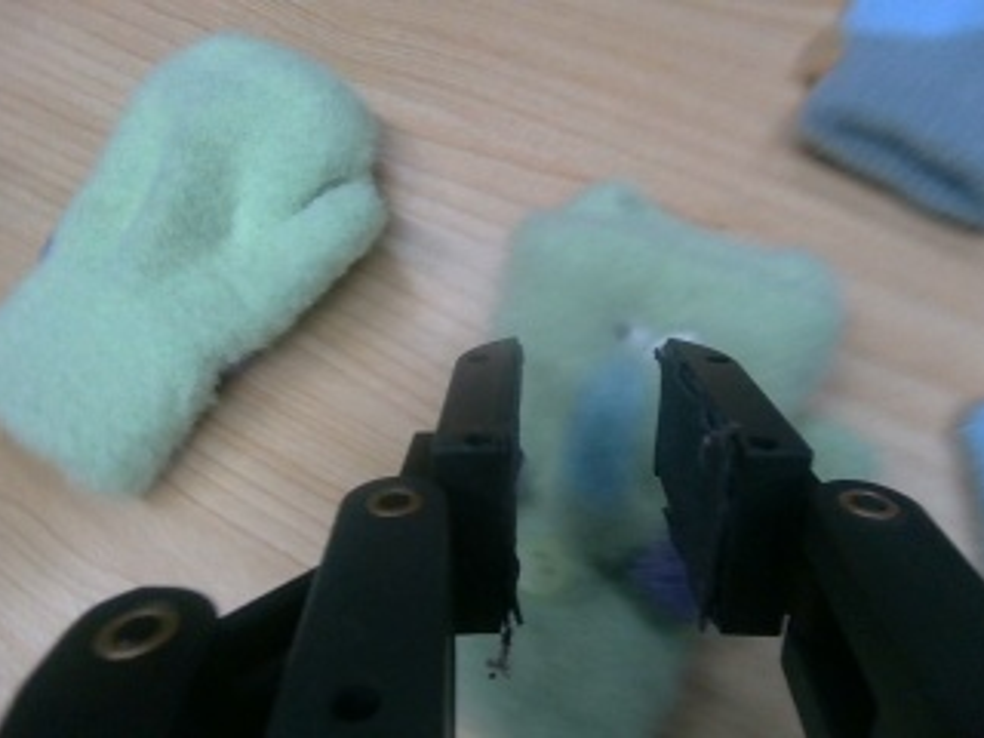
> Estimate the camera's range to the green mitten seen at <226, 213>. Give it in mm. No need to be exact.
151
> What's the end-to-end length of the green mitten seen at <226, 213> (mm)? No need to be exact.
108
